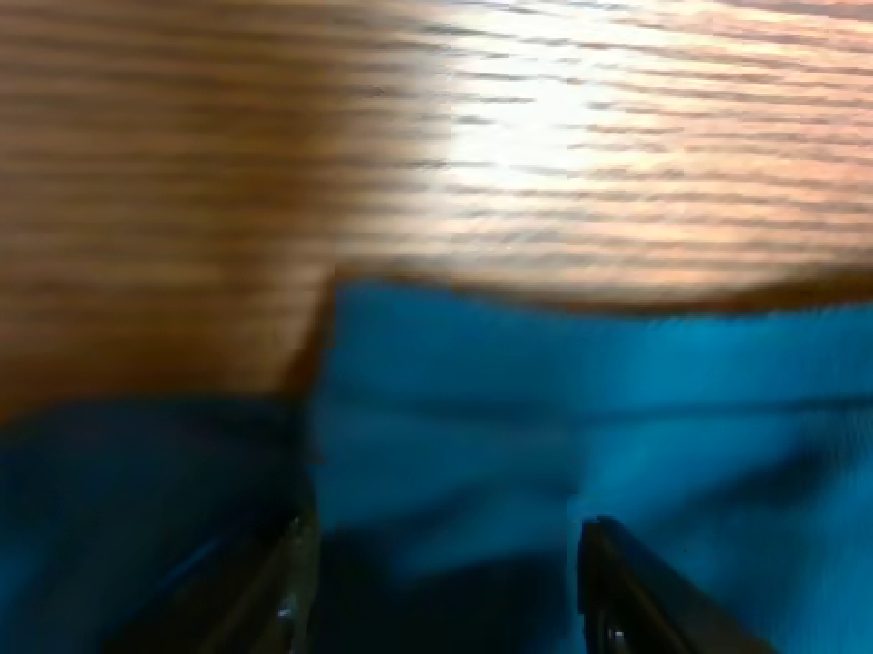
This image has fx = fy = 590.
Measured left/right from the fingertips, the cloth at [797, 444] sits 6.8 cm right.
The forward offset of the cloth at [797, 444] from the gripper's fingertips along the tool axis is 2.2 cm.
